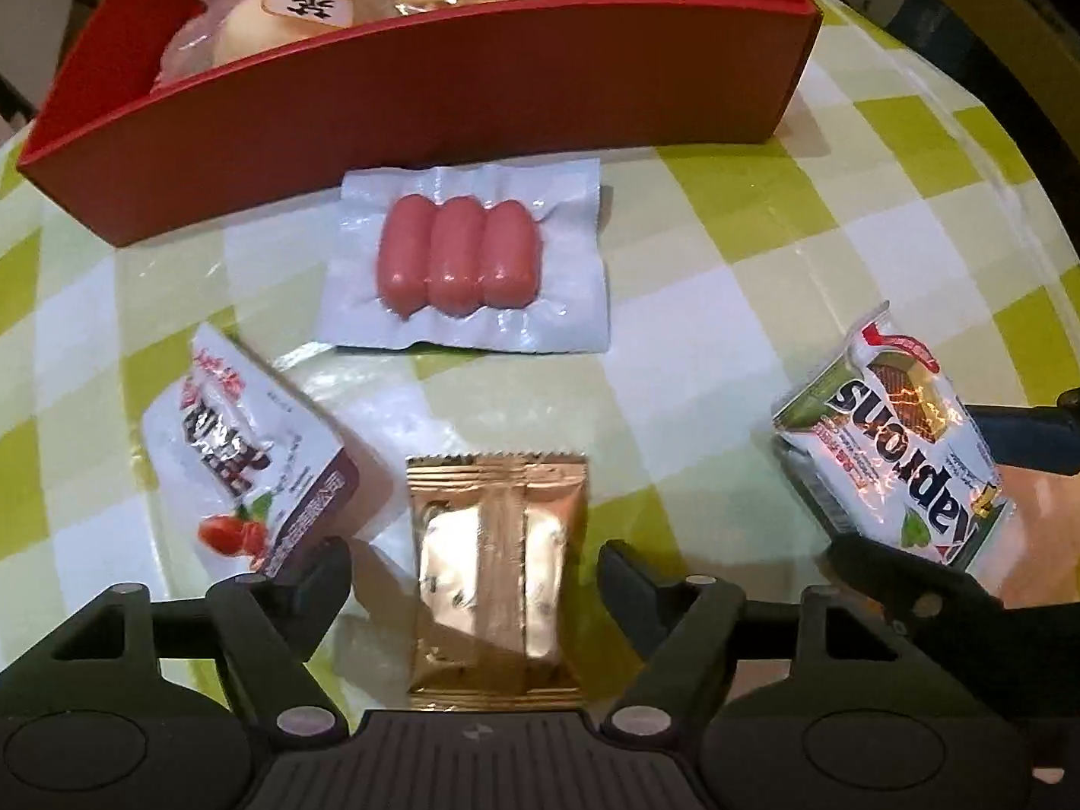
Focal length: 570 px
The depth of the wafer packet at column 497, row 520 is 6 inches.
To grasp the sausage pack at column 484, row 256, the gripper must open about 3 inches.
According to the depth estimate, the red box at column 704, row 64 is 6 inches from the camera.
